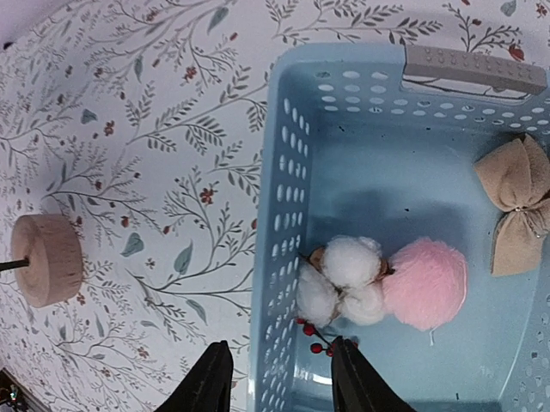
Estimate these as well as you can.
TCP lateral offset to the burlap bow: Right 0.16 m.
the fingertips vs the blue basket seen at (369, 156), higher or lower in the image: Lower.
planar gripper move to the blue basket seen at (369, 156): Right 0.07 m, up 0.03 m.
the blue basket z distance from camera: 0.20 m.
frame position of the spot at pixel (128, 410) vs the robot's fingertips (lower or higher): Lower.
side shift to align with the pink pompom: Right 0.09 m.
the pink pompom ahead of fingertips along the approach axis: 0.05 m.
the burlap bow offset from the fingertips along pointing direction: 0.08 m.
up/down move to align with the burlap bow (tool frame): Up 0.04 m.
